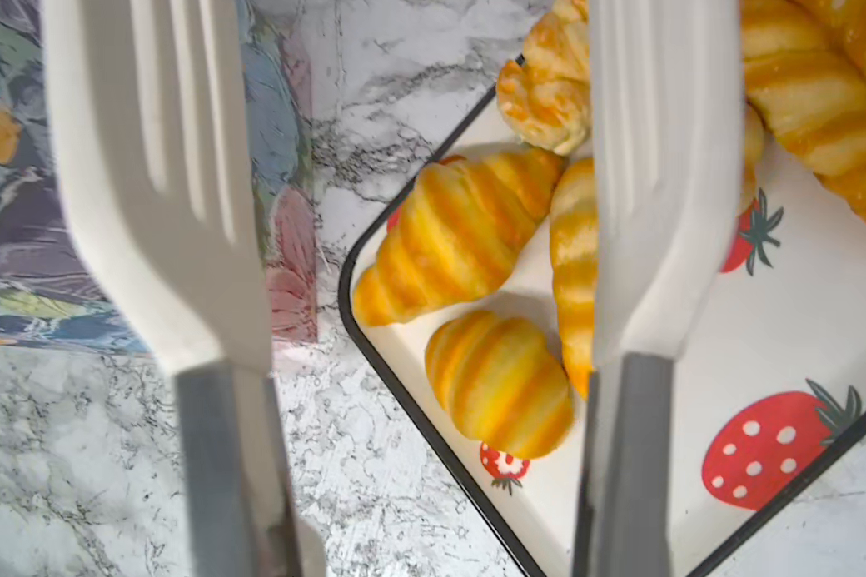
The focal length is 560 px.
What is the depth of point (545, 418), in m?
0.292
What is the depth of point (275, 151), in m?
0.365
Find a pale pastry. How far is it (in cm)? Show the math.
Location: (497, 378)
Endpoints: (449, 415), (554, 357)
Apparent span = √((554 - 449)² + (415 - 357)²) = 120 px
Physical span ≈ 6.3 cm
Distance = focal length · physical span / apparent span = 560 · 6.3 / 120 = 29.4 cm
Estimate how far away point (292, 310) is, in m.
0.369
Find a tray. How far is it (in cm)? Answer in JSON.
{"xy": [835, 319], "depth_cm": 28.1}
